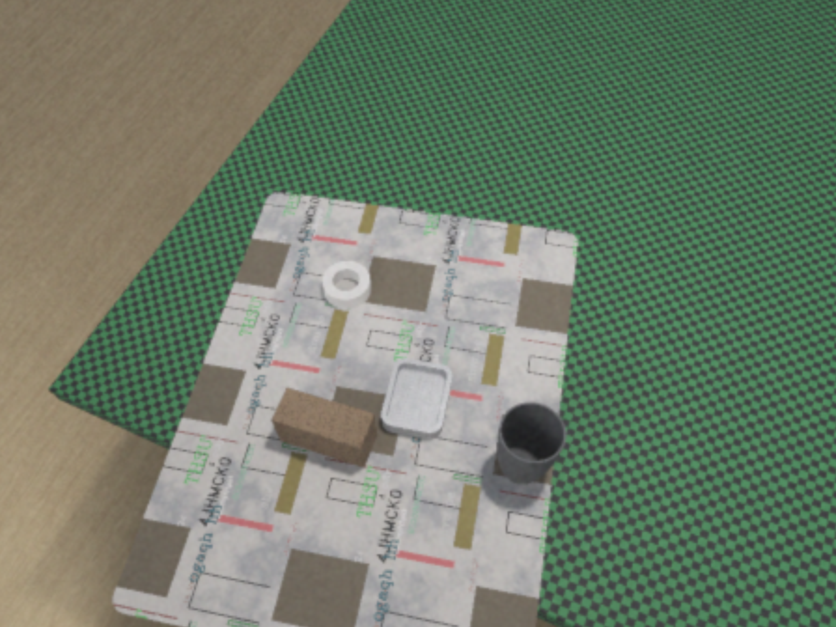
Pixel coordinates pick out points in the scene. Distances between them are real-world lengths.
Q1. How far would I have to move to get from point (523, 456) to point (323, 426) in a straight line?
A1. 0.207 metres.

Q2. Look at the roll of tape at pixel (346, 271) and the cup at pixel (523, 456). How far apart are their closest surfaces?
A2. 0.236 metres.

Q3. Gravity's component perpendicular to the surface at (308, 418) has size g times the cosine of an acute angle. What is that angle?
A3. 1°.

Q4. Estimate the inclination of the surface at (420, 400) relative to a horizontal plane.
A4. 0°.

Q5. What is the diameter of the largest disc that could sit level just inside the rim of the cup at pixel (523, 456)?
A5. 0.057 metres.

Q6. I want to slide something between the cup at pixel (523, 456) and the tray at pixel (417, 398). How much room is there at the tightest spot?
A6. 0.063 metres.

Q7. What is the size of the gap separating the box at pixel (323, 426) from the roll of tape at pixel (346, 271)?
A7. 0.138 metres.

